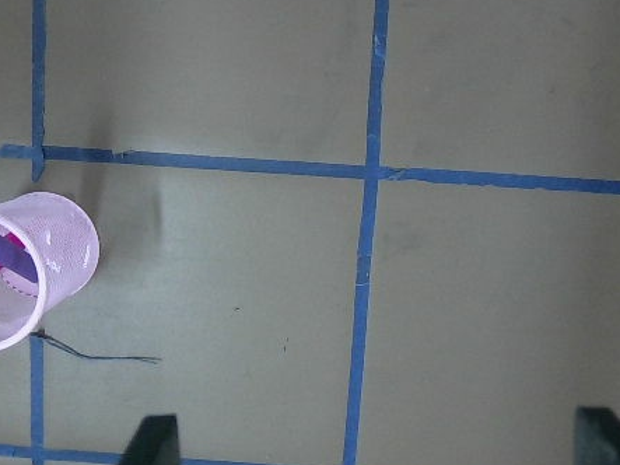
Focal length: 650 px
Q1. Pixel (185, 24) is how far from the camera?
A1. Roughly 459 millimetres from the viewpoint.

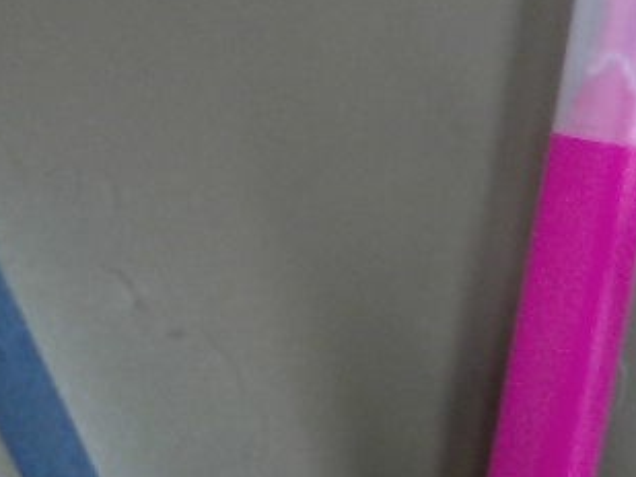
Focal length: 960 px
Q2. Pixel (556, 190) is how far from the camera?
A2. Roughly 127 millimetres from the viewpoint.

